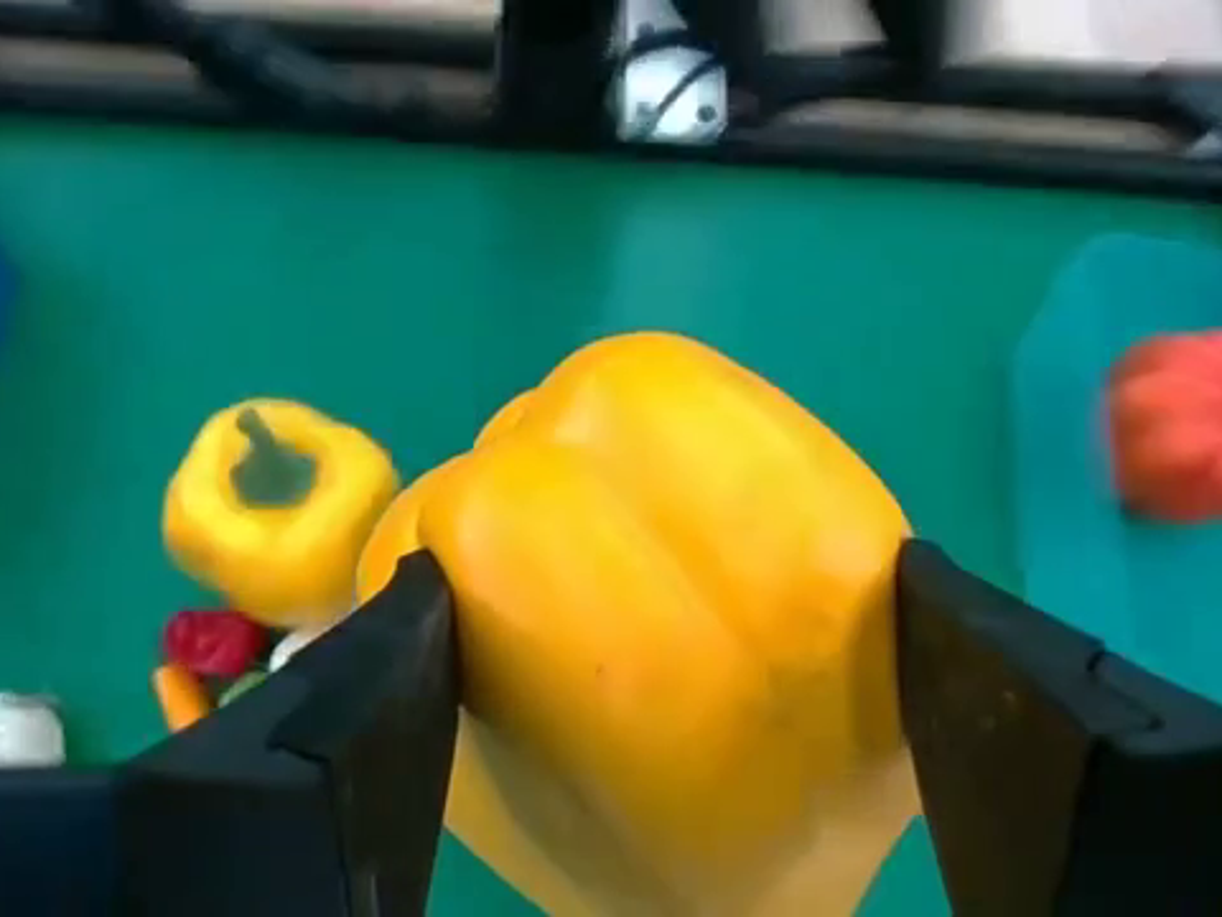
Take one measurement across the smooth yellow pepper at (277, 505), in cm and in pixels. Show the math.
Physical span ~ 7.1 cm
Edges: (234, 604), (318, 413)
Apparent span = sqrt((318 - 234)**2 + (604 - 413)**2) = 209 px
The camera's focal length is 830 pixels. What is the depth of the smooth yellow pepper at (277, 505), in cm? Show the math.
Distance from the camera = focal length * physical span / apparent span = 830 * 7.1 / 209 = 28.2 cm
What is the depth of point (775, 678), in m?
0.089
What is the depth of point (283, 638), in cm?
31.3
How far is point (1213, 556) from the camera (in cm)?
36.0
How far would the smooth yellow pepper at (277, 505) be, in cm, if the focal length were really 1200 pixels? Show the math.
Distance from the camera = focal length * physical span / apparent span = 1200 * 7.1 / 209 = 40.8 cm
